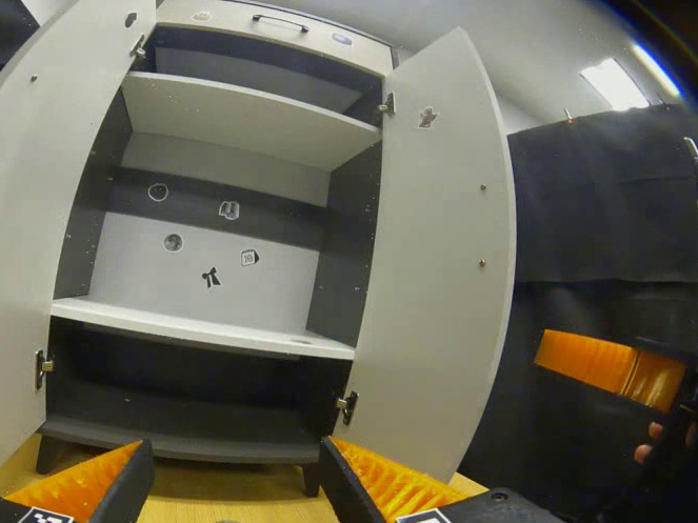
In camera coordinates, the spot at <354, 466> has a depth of 11.5 cm.
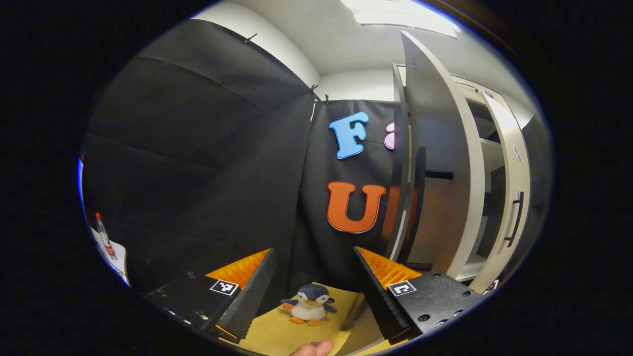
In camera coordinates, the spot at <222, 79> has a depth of 41.7 cm.
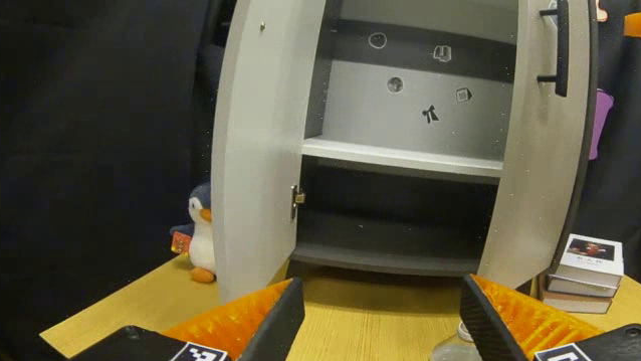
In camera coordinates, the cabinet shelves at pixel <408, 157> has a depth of 49.1 cm.
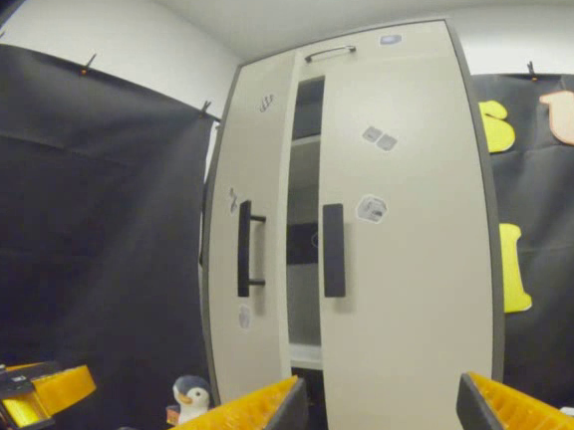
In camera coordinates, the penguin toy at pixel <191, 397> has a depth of 51.0 cm.
